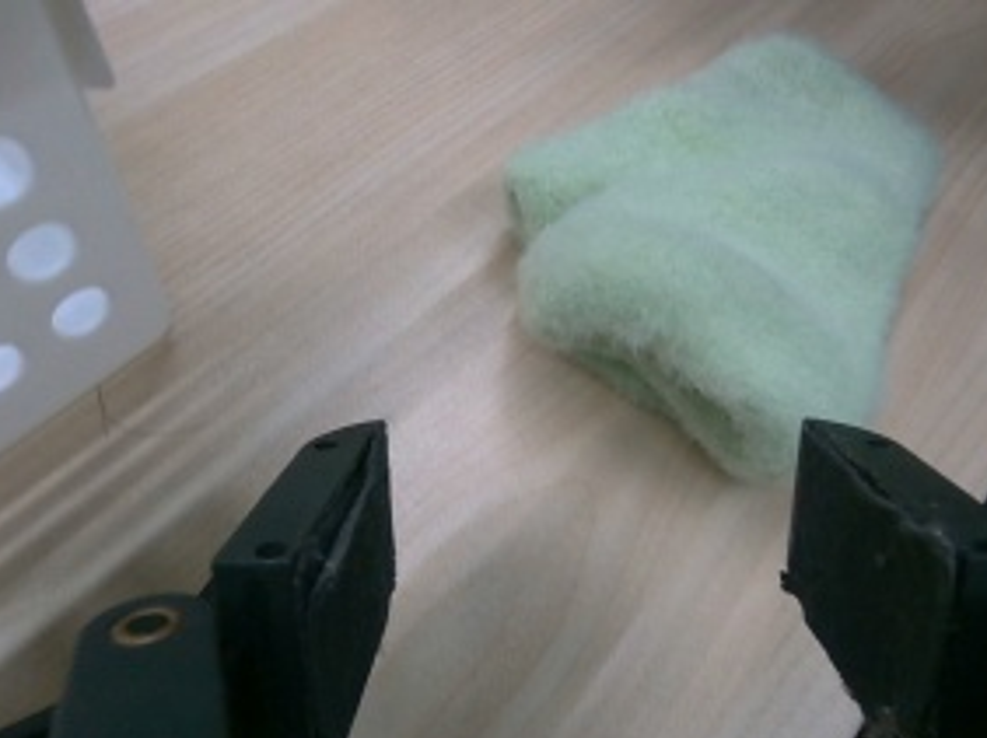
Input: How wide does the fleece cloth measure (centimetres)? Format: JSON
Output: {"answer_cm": 7.2}
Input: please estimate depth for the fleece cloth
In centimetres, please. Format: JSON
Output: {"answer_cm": 13.7}
